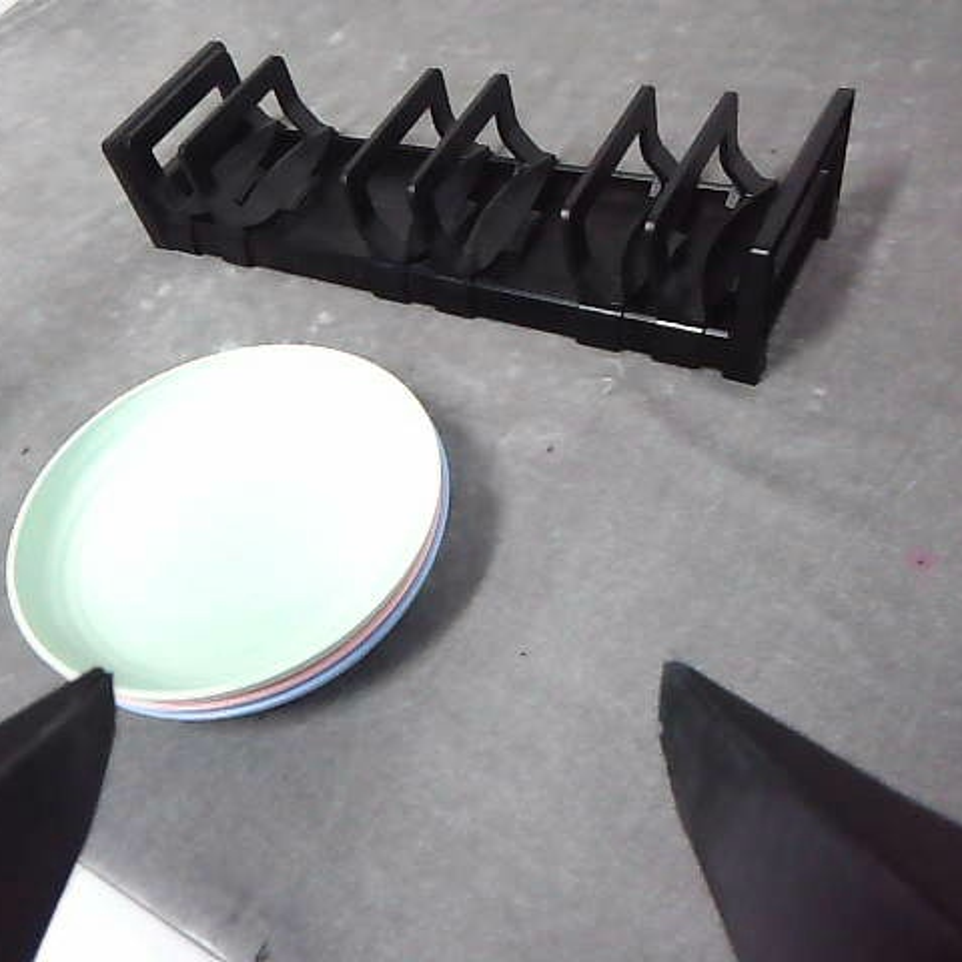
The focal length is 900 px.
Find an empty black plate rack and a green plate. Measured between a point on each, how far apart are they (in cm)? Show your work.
Empty black plate rack: at (502, 201), depth ≈ 51.1 cm
Green plate: at (227, 518), depth ≈ 44.6 cm
Difference across the image ≈ 22.8 cm
Depth difference = 51.1 − 44.6 = 6.5 cm
Total distance = √(difference across the image² + depth difference²) = √(22.8² + 6.5²) = 23.7 cm
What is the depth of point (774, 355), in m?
0.432
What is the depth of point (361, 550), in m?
0.413
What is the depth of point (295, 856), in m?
0.345
